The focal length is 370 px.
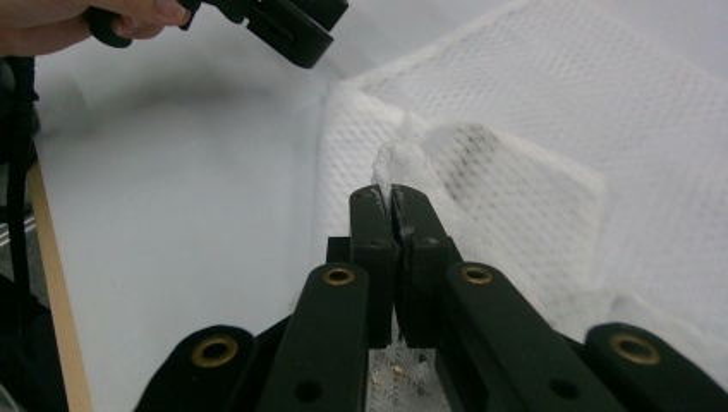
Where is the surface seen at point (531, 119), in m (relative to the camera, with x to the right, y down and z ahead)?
(0.105, -0.054, 0.232)

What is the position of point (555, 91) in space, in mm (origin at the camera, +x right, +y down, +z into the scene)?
(124, -74, 240)

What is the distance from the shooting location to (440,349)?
79mm

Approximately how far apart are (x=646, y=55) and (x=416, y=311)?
268mm

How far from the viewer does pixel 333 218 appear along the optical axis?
0.215 m

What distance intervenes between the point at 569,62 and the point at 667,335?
0.582 feet

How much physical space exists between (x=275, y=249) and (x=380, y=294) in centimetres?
14.3

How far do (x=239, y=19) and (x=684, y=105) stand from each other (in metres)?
0.258

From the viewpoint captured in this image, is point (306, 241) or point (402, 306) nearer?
point (402, 306)

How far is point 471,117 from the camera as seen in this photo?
240 mm

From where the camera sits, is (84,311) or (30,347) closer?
(84,311)

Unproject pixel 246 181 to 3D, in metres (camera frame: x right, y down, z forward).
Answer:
(-0.075, -0.016, 0.241)

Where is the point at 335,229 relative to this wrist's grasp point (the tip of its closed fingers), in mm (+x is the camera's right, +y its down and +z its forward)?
(-24, 7, 99)

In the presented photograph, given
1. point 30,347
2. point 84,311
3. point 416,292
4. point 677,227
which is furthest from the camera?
point 30,347

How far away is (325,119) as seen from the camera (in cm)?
25.6

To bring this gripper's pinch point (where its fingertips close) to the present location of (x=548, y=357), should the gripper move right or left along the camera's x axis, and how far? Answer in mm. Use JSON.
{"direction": "right", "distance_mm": 18}

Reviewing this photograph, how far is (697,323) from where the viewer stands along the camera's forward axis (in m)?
0.165

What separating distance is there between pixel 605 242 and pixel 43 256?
0.333 metres

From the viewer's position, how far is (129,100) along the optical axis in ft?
1.000

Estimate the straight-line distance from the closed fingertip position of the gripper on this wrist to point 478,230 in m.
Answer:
0.093

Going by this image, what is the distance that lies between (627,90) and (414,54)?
141 millimetres

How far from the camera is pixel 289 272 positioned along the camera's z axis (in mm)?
206

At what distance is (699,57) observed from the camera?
23.6cm

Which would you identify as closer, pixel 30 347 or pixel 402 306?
pixel 402 306

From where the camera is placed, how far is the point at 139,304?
8.30 inches

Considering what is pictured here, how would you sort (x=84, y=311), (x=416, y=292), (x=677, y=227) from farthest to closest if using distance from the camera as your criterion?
(x=84, y=311), (x=677, y=227), (x=416, y=292)

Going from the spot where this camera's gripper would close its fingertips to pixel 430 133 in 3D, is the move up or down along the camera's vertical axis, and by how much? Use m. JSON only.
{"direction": "up", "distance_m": 0.050}
